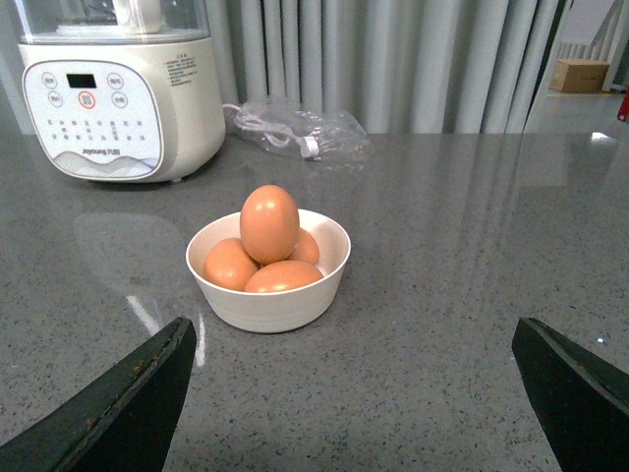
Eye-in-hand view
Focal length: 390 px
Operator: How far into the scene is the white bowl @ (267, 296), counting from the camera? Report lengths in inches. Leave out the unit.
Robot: 9.3
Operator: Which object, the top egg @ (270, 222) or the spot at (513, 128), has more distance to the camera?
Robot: spot at (513, 128)
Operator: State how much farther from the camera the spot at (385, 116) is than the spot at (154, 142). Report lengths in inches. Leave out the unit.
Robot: 10.6
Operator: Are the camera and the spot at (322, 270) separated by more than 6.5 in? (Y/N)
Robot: Y
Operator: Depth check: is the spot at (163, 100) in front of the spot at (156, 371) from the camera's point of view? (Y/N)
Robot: N
